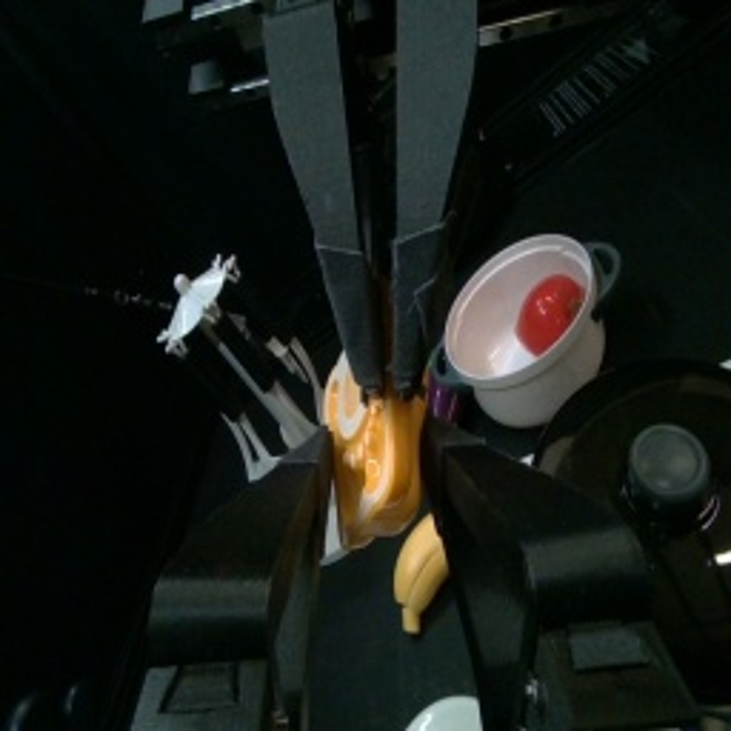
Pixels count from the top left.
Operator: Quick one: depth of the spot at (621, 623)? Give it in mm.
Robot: about 71 mm
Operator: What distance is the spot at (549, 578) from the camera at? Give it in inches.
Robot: about 2.8 in
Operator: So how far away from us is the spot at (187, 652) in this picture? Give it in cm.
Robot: about 6.9 cm
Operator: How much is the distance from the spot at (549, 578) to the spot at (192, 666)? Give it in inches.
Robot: about 2.3 in
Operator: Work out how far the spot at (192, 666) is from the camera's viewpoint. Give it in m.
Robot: about 0.069 m
